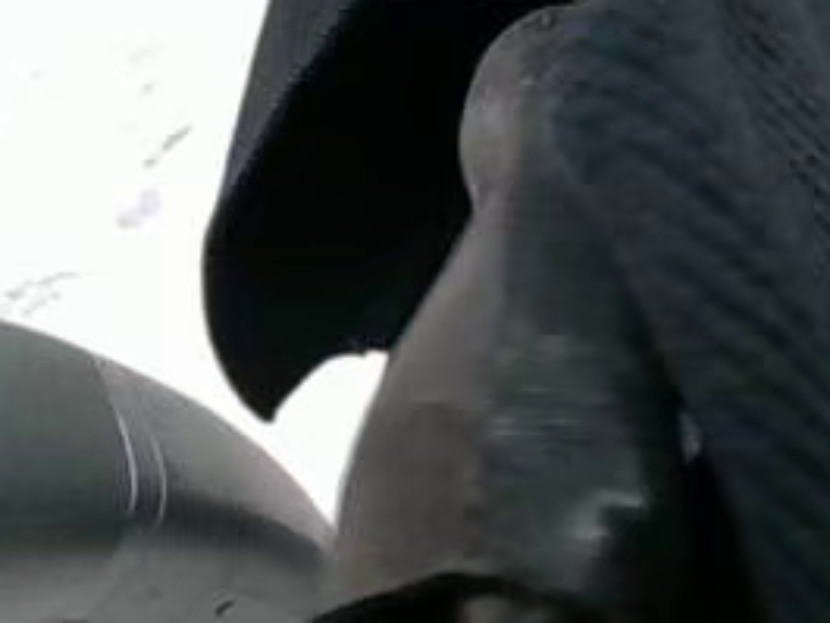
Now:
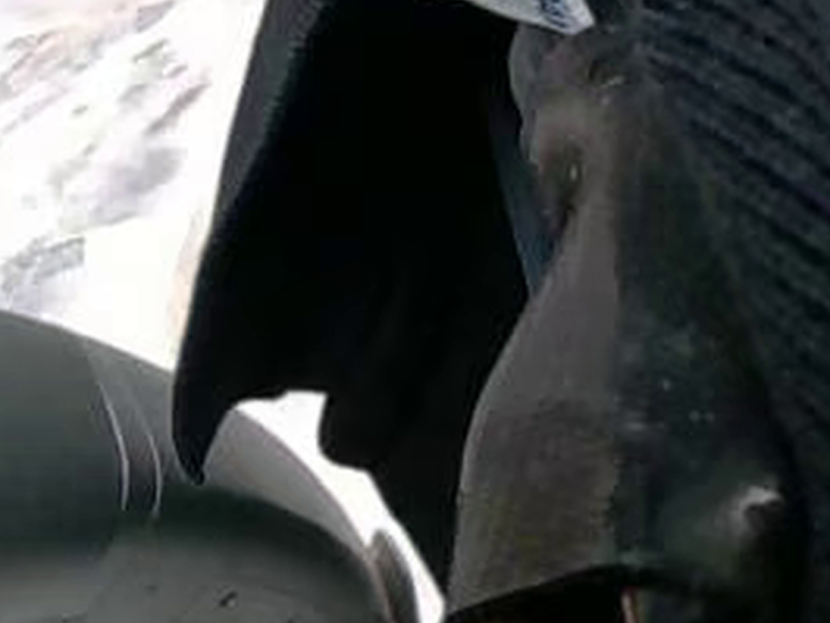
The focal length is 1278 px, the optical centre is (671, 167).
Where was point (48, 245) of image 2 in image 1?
[39, 277]
